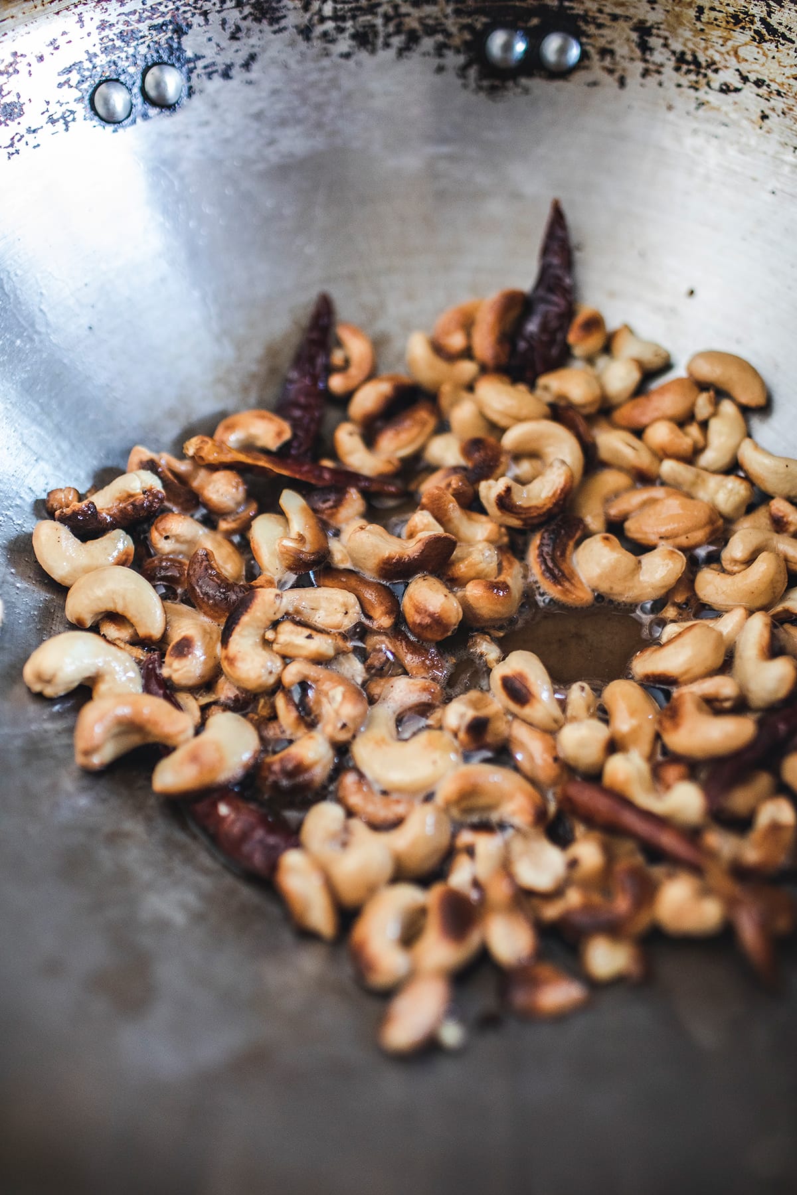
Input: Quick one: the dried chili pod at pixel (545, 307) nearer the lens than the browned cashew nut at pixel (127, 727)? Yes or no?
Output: No
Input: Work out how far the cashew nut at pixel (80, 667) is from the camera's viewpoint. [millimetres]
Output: Approximately 262 millimetres
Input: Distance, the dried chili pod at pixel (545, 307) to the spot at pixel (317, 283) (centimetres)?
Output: Approximately 6.7 centimetres
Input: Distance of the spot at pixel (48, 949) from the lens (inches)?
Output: Approximately 8.8 inches
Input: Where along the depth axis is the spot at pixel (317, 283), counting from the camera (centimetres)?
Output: Approximately 34.7 centimetres
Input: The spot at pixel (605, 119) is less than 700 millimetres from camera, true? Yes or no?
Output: Yes
